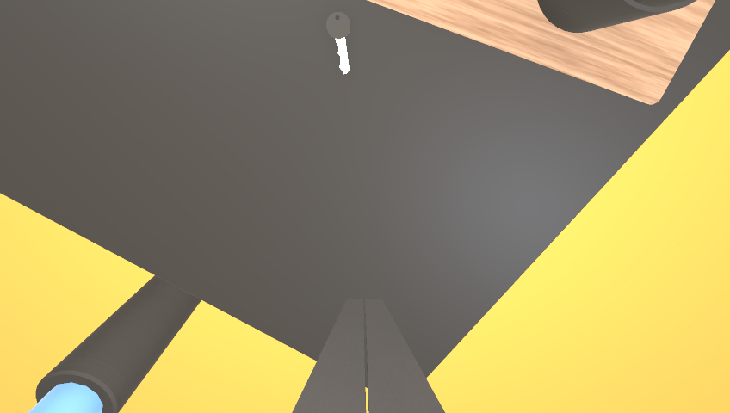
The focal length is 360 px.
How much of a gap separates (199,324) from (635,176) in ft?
5.476

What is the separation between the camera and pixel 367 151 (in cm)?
34.1

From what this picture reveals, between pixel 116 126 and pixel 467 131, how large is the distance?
0.328 metres

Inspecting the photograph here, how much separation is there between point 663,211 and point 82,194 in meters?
1.615

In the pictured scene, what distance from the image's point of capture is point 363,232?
36.8 centimetres

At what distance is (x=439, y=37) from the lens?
0.311m

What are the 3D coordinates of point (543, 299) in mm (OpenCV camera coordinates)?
(686, 359, 1364)

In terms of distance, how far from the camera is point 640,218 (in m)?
1.265

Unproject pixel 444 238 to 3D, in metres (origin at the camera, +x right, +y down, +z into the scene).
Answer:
(0.083, 0.034, 0.372)

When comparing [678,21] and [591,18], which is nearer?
[591,18]

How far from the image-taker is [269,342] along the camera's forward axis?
4.596 ft

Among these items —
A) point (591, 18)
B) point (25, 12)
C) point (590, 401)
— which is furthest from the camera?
point (590, 401)

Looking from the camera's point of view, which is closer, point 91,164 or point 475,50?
point 475,50

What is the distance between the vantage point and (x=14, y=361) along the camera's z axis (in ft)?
4.616

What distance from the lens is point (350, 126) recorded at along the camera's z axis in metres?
0.334

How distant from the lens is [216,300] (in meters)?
0.390

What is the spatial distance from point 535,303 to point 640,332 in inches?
18.40

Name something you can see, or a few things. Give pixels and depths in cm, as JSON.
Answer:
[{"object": "key", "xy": [340, 34], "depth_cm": 30.6}]
